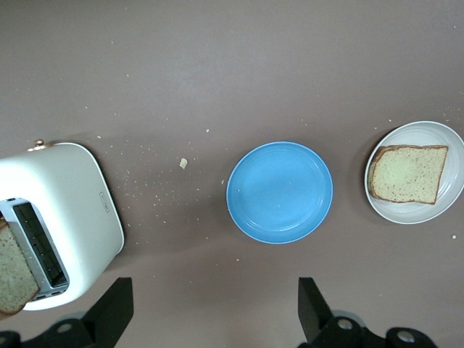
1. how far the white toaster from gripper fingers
The gap from the gripper tips to the white toaster is around 30.9 centimetres.
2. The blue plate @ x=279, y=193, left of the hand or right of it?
In this image, the blue plate sits on the gripper's right.
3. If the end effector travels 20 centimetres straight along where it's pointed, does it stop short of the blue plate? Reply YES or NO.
YES
